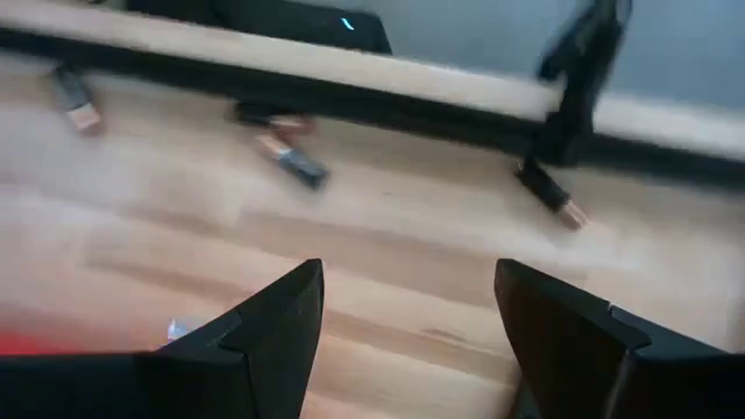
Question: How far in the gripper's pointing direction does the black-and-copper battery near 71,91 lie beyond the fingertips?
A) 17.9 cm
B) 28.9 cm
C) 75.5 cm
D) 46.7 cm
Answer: A)

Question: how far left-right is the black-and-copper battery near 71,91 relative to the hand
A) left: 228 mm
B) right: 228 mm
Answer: A)

